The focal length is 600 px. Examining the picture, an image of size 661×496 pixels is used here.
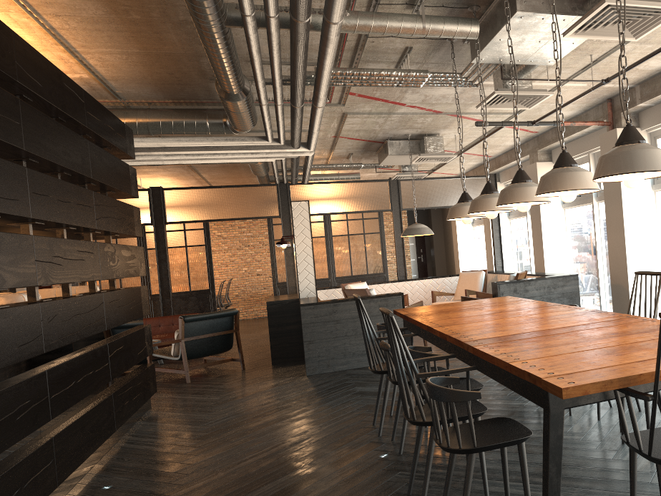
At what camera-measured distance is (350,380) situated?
6.59 metres

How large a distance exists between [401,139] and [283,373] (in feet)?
13.4

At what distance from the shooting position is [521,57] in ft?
15.7

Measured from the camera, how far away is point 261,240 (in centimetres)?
1615

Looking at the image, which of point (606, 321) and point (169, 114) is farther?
point (169, 114)

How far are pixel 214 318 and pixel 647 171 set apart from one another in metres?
6.64

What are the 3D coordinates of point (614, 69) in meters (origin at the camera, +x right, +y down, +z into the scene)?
(2.94, -1.94, 5.87)

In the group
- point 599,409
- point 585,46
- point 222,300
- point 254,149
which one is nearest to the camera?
point 599,409

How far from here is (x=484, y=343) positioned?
307cm

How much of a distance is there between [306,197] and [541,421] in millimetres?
7938

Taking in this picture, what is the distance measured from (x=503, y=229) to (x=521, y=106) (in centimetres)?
690

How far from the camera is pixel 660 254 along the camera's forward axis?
6.91 m

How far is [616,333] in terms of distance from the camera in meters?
2.84

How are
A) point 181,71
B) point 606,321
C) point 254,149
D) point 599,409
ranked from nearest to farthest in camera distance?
point 606,321, point 599,409, point 181,71, point 254,149

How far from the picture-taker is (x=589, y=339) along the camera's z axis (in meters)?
2.77

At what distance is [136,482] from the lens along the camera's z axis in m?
4.32

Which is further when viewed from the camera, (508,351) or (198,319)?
(198,319)

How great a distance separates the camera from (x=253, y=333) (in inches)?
491

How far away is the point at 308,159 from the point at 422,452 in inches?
220

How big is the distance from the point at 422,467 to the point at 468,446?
4.16 ft

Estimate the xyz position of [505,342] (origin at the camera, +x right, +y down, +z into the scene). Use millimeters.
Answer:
(891, 501, 3033)

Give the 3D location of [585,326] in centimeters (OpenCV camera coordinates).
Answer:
(142, 46, 319)

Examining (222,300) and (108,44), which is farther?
(222,300)
